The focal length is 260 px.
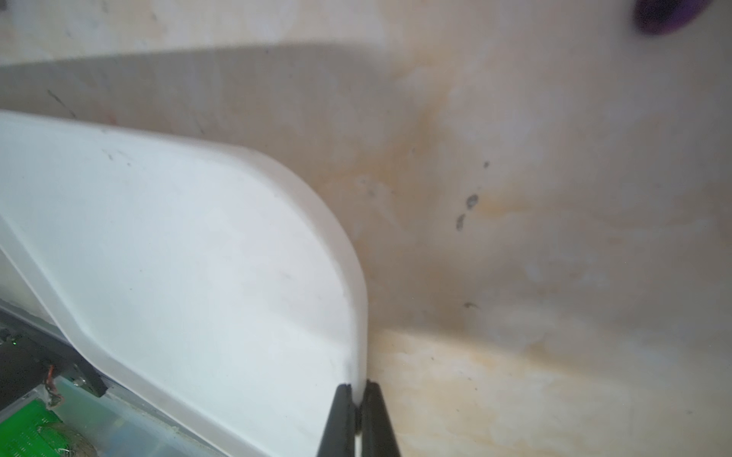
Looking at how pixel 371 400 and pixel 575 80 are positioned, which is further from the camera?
pixel 371 400

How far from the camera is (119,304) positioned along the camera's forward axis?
16.0 cm

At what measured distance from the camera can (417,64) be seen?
6.4 cm

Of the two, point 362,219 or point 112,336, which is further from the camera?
point 112,336

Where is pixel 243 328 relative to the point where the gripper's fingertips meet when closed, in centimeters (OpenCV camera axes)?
(-5.6, -1.0, 2.5)

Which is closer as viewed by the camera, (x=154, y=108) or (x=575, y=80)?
(x=575, y=80)

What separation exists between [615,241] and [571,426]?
0.247 ft

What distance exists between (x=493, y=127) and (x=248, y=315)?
0.113 m

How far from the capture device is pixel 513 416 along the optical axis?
0.106 meters

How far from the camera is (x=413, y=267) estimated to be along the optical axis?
9.0 centimetres

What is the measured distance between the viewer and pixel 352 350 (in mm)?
97

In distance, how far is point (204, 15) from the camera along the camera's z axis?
7.7cm

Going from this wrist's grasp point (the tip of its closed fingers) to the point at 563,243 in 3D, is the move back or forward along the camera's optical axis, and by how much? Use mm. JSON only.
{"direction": "back", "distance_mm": 24}

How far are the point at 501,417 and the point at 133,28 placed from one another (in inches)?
7.72

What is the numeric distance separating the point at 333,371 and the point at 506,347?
0.069 metres

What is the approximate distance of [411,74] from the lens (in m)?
0.066

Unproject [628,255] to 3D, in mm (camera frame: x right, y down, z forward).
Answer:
(70, 5, 67)

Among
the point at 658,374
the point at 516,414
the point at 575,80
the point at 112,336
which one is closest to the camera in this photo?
the point at 575,80

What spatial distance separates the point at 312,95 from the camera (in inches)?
3.01

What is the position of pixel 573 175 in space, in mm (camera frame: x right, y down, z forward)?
(52, -14, 63)

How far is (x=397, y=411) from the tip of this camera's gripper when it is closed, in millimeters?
54

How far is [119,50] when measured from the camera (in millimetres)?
93

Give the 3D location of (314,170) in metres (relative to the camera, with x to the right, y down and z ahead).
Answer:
(-0.016, -0.020, 0.087)

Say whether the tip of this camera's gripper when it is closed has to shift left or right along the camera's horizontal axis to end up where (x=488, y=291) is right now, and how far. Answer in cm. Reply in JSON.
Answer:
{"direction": "right", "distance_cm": 4.1}

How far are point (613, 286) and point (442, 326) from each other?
5.1cm

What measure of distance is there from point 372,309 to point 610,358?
0.079m

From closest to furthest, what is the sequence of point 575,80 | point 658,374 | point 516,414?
point 575,80
point 658,374
point 516,414
